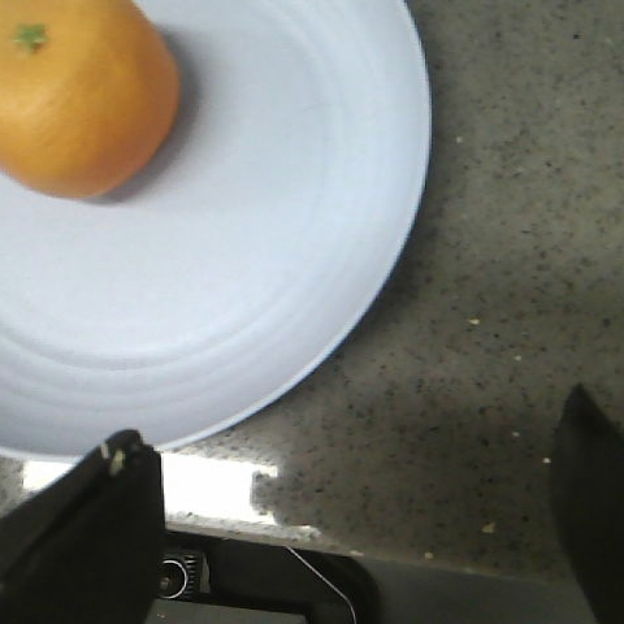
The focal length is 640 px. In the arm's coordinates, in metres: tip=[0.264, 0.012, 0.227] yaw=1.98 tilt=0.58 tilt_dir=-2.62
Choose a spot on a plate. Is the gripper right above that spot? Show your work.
Plate: pixel (160, 306)
Spot straight below the gripper: (379, 456)
Gap right in the picture: about -0.081 m
Gap up in the picture: about 0.057 m
Picture right, in the arm's axes = (cos(yaw), sin(yaw)) = (cos(1.98), sin(1.98)) = (-0.398, 0.917)
Picture up, in the arm's axes = (-sin(yaw), cos(yaw)) = (-0.917, -0.398)
Move = gap right * picture right + gap up * picture up = -0.081 * (-0.398, 0.917) + 0.057 * (-0.917, -0.398) = (-0.020, -0.097) m
New position = tip + move = (0.264, 0.012) + (-0.020, -0.097) = (0.244, -0.085) m
Length of the move = sqrt((-0.020)^2 + (-0.097)^2) = 0.099 m
Lined up (within 0.02 m)? 0.099 >= 0.02, so no
